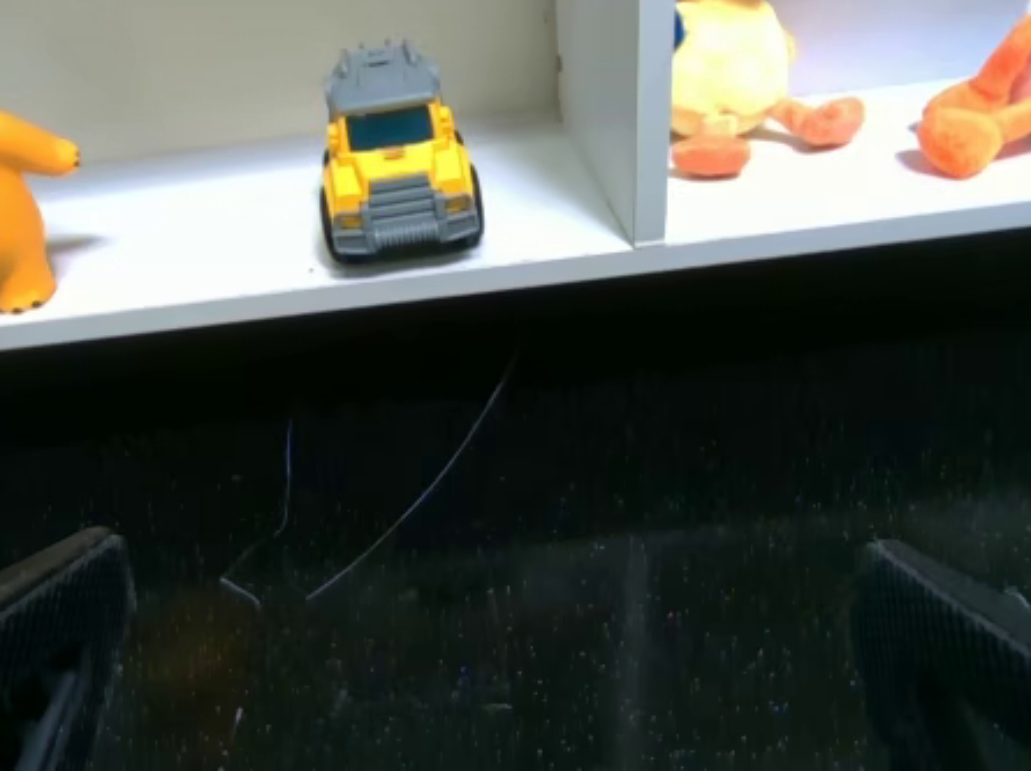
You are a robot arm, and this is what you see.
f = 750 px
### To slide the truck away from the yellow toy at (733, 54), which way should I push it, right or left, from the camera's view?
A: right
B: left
B: left

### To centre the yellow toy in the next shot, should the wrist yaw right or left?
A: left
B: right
B: right

